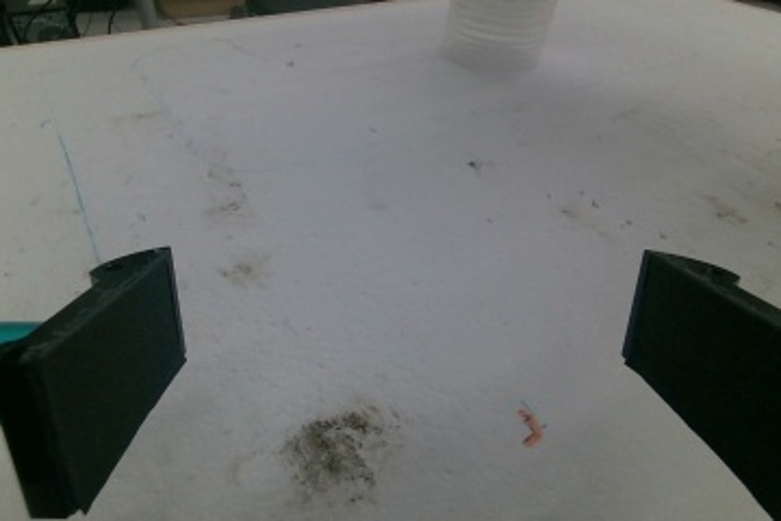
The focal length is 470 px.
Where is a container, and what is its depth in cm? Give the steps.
Location: (502, 33)
Edge pixels: (443, 40), (545, 40)
Span in the image = 545 − 443 = 102 px
True span ≈ 6.9 cm
Depth = focal length × true span ÷ span in the image = 470 × 6.9 ÷ 102 = 31.8 cm
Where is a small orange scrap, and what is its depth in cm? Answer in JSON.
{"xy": [532, 426], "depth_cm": 13.4}
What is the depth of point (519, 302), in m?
0.168
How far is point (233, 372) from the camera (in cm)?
14.1
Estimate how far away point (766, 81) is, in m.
0.342
